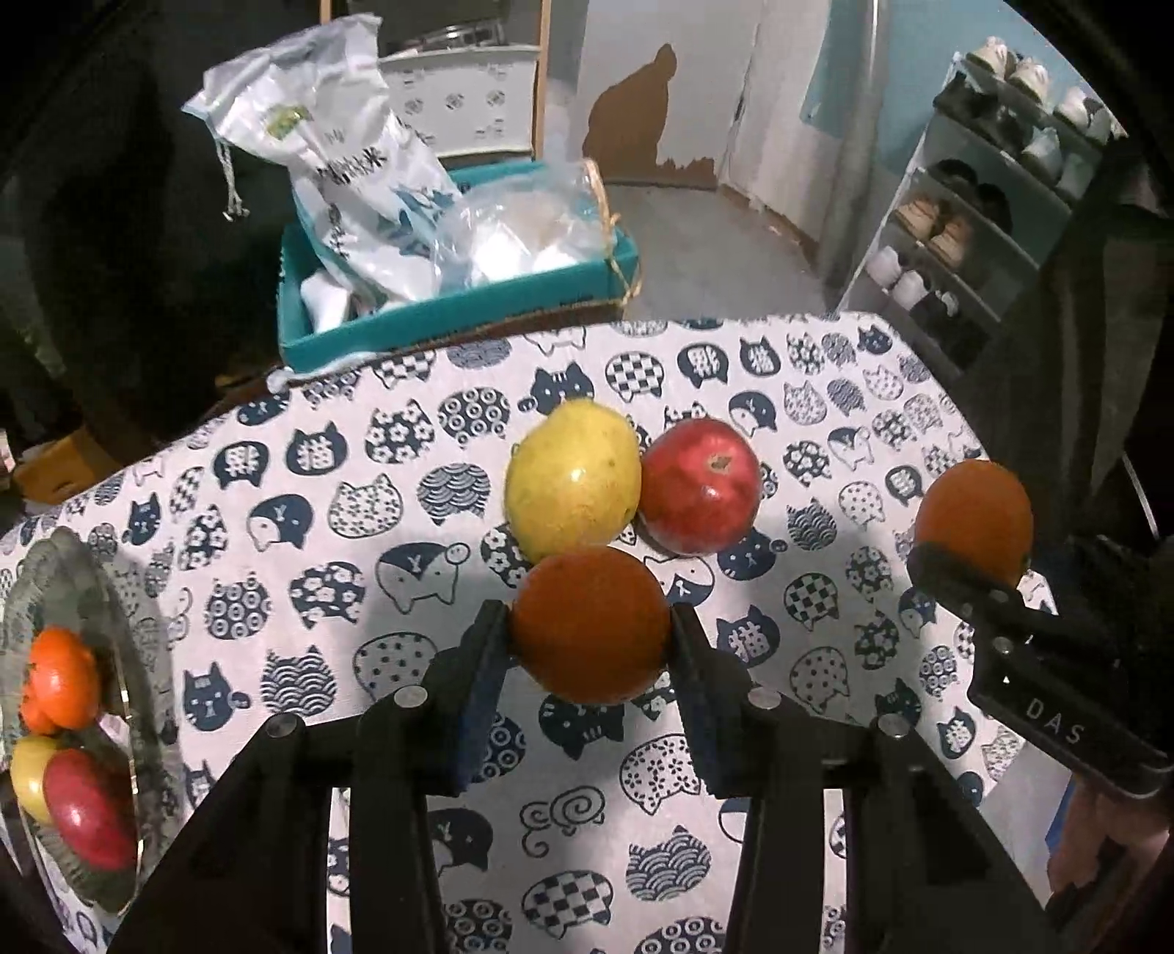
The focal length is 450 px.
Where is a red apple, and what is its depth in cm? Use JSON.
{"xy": [702, 485], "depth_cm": 20.6}
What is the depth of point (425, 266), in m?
0.387
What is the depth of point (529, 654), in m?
0.107
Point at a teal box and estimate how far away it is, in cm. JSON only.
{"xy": [456, 308], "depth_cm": 35.8}
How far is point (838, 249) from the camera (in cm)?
107.6
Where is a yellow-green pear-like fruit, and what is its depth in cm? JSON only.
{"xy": [571, 482], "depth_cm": 19.7}
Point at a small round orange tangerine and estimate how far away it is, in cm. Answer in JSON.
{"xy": [590, 622], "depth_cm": 10.3}
